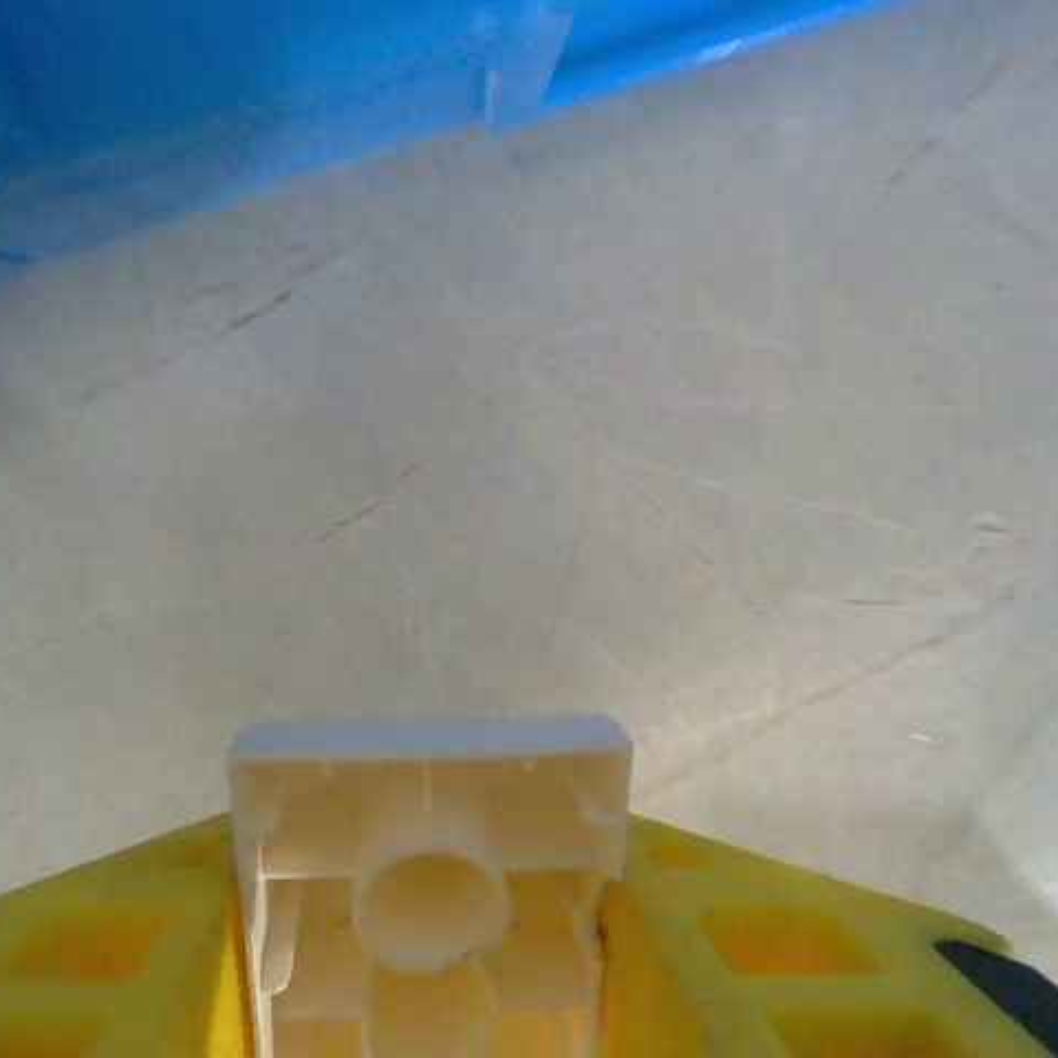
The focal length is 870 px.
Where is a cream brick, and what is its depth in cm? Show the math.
Position in the image: (428, 818)
Endpoints: (241, 887), (607, 887)
Apparent size = 607 - 241 = 366 px
Physical size ~ 3.1 cm
Distance = focal length * physical size / apparent size = 870 * 3.1 / 366 = 7.4 cm
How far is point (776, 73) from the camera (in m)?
0.097
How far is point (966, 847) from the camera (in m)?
0.123
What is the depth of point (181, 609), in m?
0.109
